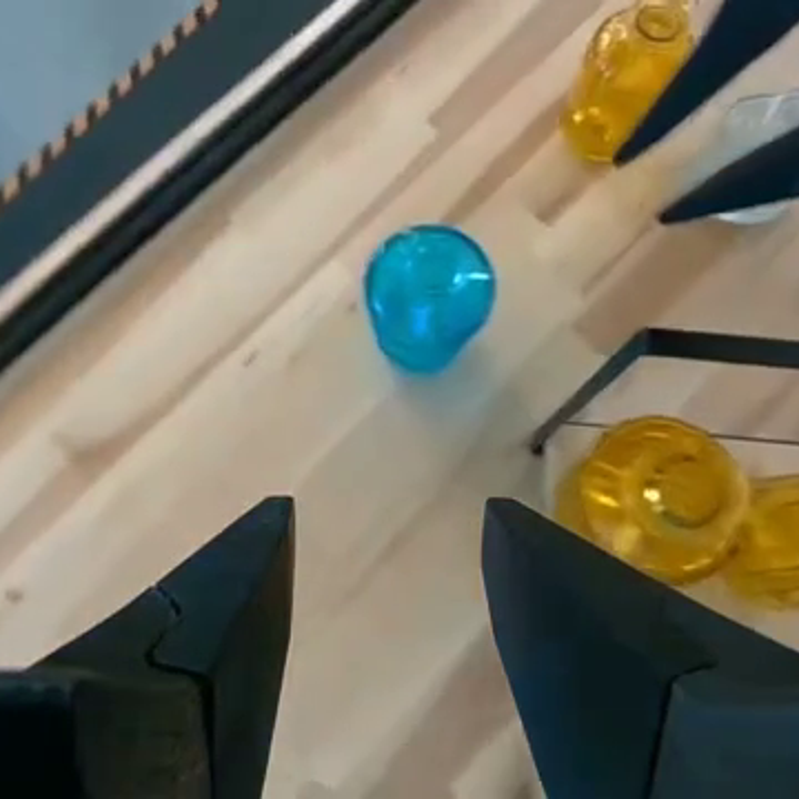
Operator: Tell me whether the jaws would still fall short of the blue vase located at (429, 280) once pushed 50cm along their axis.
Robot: No.
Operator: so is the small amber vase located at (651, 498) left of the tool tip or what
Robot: No.
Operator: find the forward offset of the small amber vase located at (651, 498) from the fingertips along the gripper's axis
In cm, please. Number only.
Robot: 16.9
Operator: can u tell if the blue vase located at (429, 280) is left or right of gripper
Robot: right
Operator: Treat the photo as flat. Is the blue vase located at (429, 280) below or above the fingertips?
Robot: Above.
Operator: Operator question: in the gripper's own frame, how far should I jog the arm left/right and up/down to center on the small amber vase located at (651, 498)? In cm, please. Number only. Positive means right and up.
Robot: 12.1, -8.2
